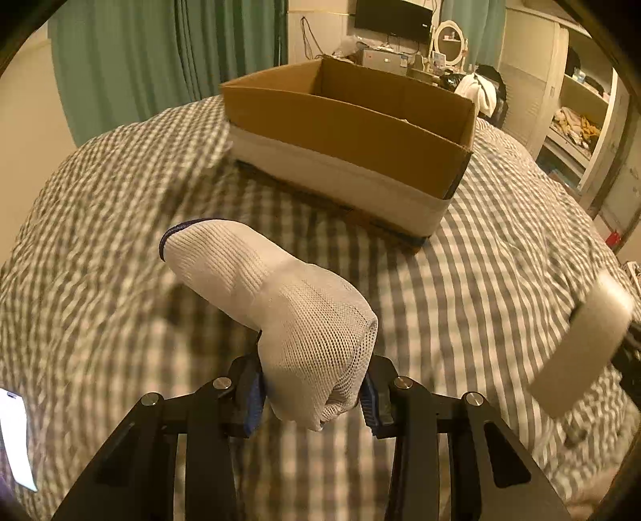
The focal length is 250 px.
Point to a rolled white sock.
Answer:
(277,305)

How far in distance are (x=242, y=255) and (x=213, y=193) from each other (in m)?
0.17

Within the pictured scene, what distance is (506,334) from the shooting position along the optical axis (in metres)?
0.15

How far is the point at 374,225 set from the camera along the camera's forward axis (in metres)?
0.21

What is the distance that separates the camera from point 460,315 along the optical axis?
170mm

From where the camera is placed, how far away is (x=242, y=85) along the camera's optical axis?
0.608 ft

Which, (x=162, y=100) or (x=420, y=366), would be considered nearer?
(x=420, y=366)

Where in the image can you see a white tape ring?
(581, 345)

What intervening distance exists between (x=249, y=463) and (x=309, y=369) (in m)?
0.12

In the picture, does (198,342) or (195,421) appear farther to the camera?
(198,342)

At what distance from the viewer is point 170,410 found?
0.204 feet

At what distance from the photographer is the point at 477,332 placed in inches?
6.33

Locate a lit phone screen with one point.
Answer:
(14, 437)

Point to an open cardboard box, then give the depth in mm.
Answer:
(353, 132), 147 mm

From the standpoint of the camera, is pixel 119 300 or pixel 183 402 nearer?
pixel 183 402

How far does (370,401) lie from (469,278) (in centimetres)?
16.6

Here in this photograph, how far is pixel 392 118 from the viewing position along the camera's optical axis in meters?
0.12

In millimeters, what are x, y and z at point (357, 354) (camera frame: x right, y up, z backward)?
(16, -28, -82)

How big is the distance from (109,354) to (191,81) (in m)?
2.36

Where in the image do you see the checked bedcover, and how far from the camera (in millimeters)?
(501, 249), 206 millimeters

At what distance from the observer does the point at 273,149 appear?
19.5cm

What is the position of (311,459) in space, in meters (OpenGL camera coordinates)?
(0.001, -0.121, -0.129)
